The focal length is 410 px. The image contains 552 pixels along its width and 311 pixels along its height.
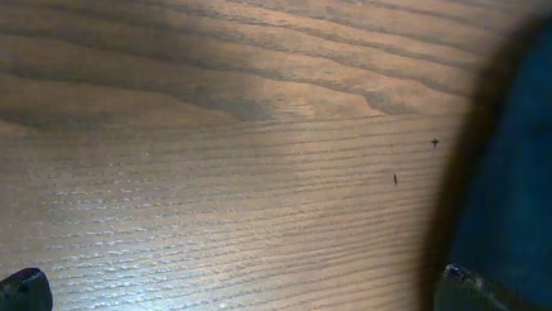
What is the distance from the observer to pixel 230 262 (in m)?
0.19

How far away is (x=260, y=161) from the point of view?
19.7 centimetres

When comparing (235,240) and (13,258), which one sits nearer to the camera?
(13,258)

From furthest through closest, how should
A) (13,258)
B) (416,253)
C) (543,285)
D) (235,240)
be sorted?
(416,253)
(543,285)
(235,240)
(13,258)

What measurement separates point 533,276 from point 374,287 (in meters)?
0.08

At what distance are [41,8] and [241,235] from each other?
129mm

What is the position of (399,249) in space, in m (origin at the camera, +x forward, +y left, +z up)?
(0.234, -0.068, -0.052)

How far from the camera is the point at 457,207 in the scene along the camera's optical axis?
0.843ft

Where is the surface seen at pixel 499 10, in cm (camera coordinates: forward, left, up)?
(28.7, -15.2, 9.9)

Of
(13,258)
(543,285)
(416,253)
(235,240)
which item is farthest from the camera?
(416,253)

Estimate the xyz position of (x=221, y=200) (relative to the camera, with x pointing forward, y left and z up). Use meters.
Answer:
(0.187, 0.025, -0.020)

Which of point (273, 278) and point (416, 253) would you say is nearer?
point (273, 278)

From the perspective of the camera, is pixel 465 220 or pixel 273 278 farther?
pixel 465 220

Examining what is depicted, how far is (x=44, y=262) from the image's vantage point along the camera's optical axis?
151 millimetres

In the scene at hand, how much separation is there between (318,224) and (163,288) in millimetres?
82

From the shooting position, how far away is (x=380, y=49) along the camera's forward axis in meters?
0.24

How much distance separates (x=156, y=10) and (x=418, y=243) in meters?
0.19

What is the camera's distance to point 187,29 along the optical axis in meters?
0.18

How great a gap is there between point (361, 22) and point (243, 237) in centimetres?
13.5

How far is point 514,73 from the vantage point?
0.950 feet

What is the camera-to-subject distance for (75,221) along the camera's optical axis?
0.16 metres

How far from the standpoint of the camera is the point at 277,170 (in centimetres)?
20.1

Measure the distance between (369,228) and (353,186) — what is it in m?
0.03
